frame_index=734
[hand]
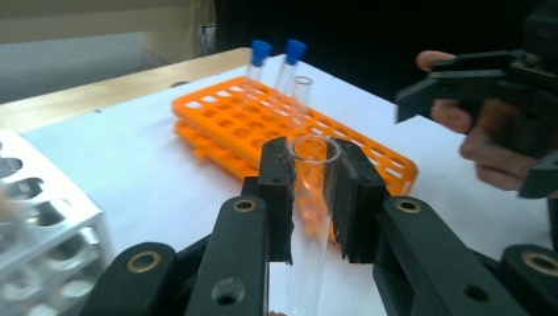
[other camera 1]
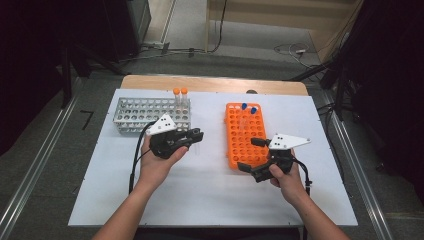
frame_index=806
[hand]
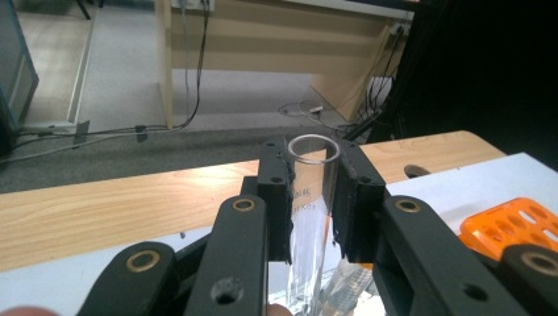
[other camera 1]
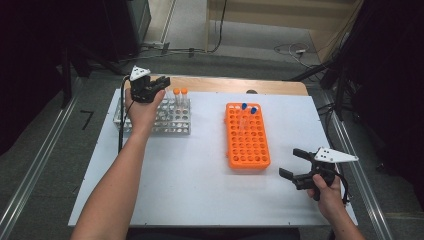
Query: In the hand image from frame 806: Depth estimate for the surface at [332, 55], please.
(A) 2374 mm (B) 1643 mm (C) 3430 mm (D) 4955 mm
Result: B
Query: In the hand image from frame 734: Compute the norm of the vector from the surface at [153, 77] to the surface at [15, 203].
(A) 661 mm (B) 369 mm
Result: B
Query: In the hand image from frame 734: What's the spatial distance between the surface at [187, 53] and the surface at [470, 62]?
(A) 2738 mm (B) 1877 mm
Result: B
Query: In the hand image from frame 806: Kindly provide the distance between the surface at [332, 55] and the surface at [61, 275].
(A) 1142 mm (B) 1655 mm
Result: B
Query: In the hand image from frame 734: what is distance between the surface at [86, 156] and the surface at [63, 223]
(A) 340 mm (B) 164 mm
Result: B
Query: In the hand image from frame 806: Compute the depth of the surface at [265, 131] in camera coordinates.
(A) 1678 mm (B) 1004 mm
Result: A
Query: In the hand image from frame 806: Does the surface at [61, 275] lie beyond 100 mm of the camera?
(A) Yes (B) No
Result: A
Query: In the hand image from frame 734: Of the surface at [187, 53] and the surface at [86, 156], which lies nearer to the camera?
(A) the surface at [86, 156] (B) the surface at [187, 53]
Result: A
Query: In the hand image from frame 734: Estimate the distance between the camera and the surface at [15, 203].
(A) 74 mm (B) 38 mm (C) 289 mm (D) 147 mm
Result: D
